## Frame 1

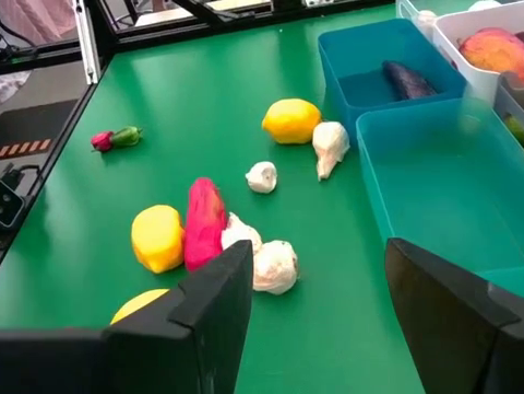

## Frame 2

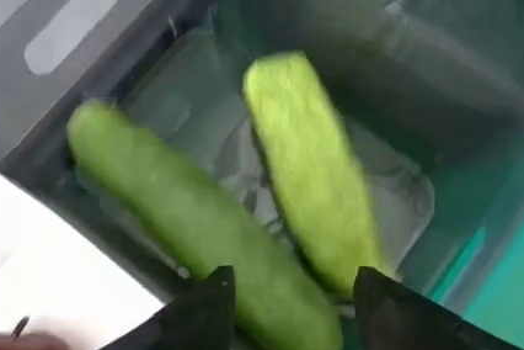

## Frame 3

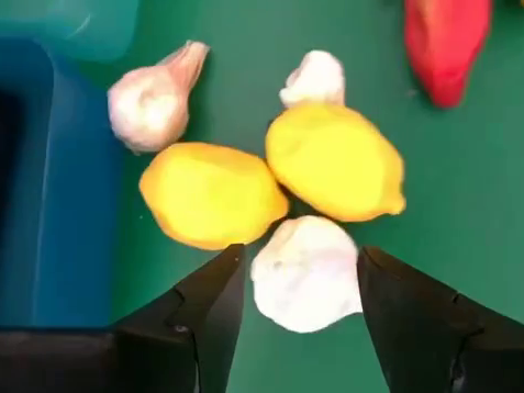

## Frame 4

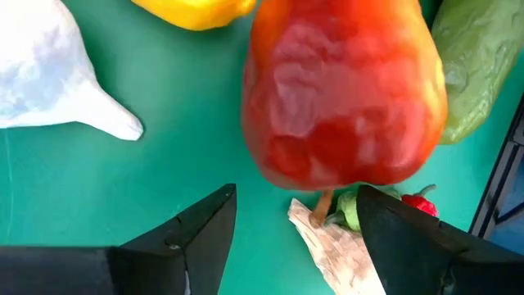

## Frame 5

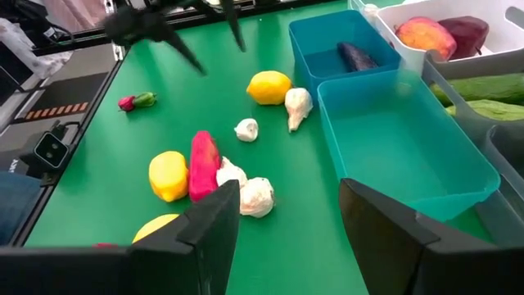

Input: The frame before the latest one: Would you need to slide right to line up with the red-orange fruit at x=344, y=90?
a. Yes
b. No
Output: a
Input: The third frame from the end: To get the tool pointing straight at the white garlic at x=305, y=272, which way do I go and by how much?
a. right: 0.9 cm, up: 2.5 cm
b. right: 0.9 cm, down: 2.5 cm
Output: b
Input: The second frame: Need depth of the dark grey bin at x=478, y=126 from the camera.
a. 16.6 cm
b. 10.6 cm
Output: a
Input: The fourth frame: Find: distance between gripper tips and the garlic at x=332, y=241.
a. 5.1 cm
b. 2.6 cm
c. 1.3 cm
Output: a
